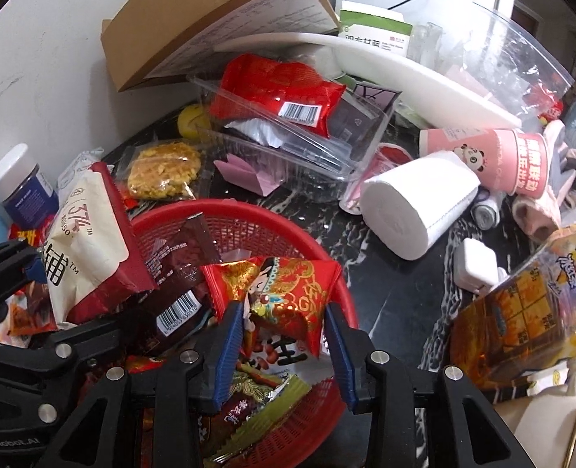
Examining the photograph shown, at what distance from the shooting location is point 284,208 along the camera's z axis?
0.819ft

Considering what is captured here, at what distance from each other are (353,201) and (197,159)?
0.573 feet

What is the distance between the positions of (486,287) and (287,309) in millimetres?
209

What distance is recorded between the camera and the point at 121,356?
0.273 ft

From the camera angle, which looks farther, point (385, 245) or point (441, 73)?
point (441, 73)

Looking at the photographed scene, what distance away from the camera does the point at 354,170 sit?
0.702 ft

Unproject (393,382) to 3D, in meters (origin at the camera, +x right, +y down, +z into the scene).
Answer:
(0.032, 0.044, 0.062)

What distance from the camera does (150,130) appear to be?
13.41 inches

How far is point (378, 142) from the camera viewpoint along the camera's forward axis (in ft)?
0.781

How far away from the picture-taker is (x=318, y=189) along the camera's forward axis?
0.247 m

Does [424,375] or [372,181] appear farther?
[372,181]

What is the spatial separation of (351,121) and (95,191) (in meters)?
0.239

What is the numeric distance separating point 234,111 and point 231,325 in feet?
0.756

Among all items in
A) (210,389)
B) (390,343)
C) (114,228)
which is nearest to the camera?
(210,389)

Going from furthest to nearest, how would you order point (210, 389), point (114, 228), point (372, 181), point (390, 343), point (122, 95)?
point (122, 95), point (372, 181), point (390, 343), point (114, 228), point (210, 389)

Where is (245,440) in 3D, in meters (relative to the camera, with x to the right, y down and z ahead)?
(-0.014, 0.067, 0.062)

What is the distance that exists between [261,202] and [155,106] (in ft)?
0.972

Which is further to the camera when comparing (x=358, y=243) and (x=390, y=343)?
(x=358, y=243)

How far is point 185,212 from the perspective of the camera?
0.544 feet

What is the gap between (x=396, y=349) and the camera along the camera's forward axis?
0.557ft

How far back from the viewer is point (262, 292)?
0.112 metres

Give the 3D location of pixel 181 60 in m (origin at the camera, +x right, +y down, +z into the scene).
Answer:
(-0.119, -0.197, 0.219)
